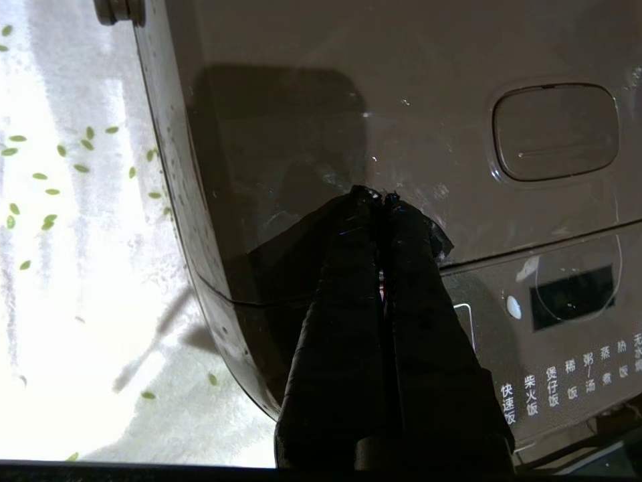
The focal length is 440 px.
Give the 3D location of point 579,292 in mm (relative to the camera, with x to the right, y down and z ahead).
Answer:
(94, 19, 156)

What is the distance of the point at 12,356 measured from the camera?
25.5 centimetres

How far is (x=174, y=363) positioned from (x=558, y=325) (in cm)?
23.2

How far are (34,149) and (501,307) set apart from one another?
0.896 ft

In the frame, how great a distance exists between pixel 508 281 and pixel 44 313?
258 mm

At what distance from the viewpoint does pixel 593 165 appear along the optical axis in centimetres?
16.1

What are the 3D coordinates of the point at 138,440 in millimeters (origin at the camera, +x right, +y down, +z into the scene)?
(-116, 127, 278)

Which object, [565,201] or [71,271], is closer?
[565,201]

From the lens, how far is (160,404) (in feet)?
0.933

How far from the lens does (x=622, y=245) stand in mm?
164

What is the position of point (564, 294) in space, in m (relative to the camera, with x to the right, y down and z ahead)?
(0.087, 0.019, 0.154)

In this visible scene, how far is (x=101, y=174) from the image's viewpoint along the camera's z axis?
27.8 cm

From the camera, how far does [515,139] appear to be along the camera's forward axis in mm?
148

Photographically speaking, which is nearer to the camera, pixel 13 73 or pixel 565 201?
pixel 565 201

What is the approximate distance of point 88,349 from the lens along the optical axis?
271 millimetres

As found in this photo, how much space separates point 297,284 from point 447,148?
6.4 centimetres

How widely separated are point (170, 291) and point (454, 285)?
206 mm

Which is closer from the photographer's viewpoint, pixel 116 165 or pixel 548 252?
pixel 548 252

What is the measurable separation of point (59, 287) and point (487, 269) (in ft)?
0.808

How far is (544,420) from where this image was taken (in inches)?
6.02

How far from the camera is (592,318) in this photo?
15.8 centimetres
